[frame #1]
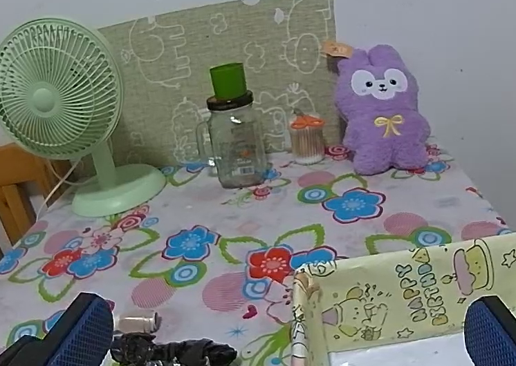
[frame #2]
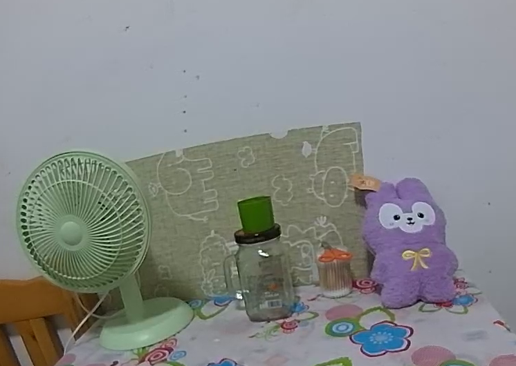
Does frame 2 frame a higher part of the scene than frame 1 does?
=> yes
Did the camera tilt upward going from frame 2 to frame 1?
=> no
